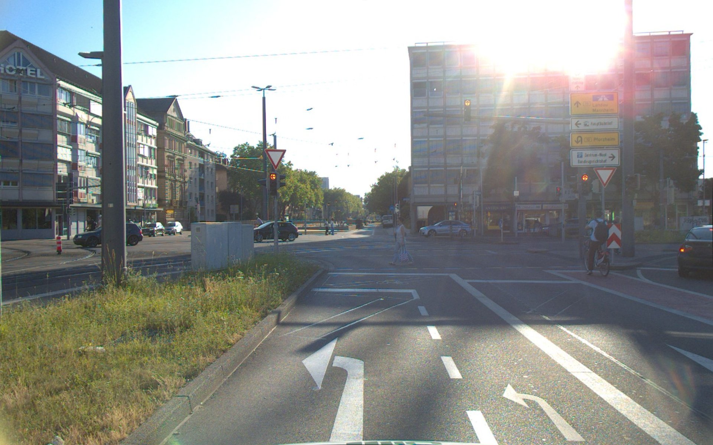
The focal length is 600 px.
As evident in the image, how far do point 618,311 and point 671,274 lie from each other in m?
8.40

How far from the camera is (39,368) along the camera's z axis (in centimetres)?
575

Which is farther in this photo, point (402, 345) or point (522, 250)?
point (522, 250)

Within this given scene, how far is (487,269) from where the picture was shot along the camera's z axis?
1882 centimetres

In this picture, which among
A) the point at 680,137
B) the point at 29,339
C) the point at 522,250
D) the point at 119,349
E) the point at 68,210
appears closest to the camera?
the point at 119,349

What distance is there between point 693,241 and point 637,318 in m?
8.03

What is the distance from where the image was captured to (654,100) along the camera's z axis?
62963 millimetres

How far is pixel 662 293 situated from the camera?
12.8 metres

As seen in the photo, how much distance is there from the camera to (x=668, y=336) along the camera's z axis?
8.19 metres

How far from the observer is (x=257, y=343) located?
23.6 ft

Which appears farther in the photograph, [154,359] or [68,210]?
[68,210]

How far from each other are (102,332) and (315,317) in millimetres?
3204

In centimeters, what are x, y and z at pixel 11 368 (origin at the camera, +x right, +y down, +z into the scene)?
(-333, 135, 568)

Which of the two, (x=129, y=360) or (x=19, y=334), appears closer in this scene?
(x=129, y=360)

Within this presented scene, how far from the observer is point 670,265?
20.0 m

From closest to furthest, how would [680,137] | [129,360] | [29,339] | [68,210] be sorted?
[129,360], [29,339], [680,137], [68,210]

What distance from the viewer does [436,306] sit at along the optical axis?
10908 millimetres

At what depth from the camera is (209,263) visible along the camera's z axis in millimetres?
13605

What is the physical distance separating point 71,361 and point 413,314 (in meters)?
5.29

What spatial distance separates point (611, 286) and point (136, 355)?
38.1 feet

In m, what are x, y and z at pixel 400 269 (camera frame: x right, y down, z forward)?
(1.17, 1.50, 18.49)

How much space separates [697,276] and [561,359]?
1223cm

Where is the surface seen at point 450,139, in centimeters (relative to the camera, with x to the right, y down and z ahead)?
(958, -827, 6534)
